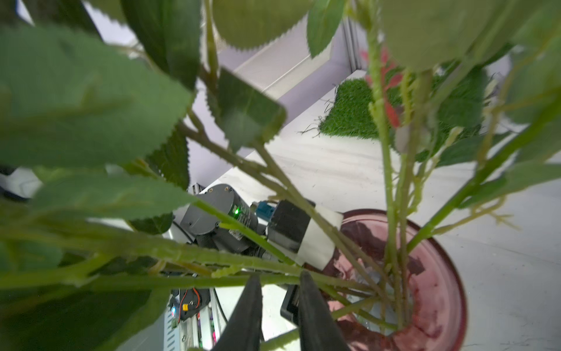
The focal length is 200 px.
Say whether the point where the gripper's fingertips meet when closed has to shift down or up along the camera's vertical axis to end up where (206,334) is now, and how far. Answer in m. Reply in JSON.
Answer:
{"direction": "down", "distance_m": 0.246}

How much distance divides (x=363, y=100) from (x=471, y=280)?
1.369 ft

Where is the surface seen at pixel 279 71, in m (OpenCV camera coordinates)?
(0.006, -0.253, 0.530)

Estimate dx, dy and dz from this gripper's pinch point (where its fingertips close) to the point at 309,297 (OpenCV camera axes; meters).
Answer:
(0.012, -0.006, -0.019)

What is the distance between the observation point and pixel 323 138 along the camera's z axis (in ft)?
1.91

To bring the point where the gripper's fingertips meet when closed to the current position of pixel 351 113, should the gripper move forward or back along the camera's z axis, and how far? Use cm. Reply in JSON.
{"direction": "forward", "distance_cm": 45.3}

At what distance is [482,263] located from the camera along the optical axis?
274mm

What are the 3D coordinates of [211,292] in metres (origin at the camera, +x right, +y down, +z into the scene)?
(-0.146, 0.248, 0.437)

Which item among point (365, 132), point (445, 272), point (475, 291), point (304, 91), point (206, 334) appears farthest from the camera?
point (304, 91)

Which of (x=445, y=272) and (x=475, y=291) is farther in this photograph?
(x=475, y=291)

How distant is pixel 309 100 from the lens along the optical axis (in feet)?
2.47

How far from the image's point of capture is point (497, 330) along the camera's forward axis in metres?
0.23

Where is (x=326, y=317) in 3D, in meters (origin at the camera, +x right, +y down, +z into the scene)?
(0.017, 0.046, 0.066)

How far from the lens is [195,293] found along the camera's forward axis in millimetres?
448

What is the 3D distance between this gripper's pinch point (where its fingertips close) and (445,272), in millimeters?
111

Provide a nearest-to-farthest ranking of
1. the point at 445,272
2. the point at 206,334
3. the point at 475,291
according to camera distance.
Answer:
the point at 445,272 < the point at 475,291 < the point at 206,334

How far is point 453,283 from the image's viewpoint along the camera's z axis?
11.9cm

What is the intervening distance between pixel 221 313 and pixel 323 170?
371 mm

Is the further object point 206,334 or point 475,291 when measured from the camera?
point 206,334

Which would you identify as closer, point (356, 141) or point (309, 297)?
point (309, 297)

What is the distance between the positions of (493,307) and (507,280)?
0.04m

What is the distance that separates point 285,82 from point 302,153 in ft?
0.62

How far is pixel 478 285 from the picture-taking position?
0.26 m

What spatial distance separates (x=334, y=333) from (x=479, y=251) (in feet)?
1.18

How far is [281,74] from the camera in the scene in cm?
52.5

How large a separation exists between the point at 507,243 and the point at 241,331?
1.315ft

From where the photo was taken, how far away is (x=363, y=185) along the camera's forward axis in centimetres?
43.3
